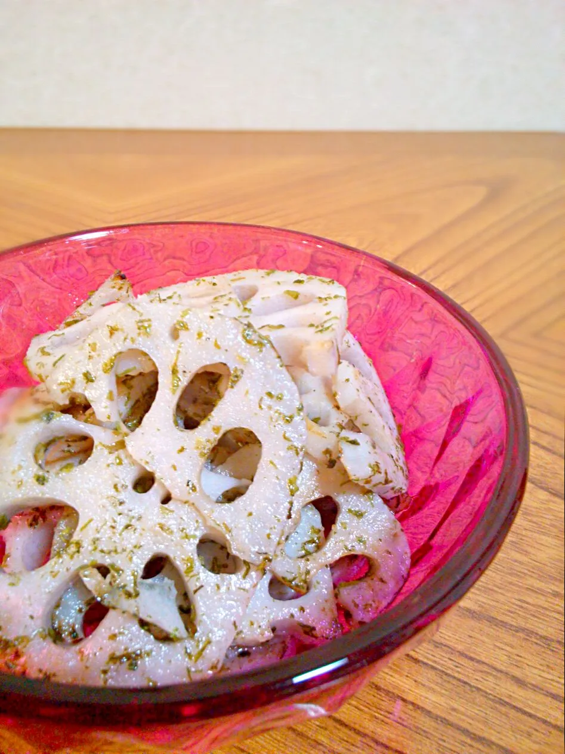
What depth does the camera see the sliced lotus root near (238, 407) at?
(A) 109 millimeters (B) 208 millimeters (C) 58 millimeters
(B) 208 millimeters

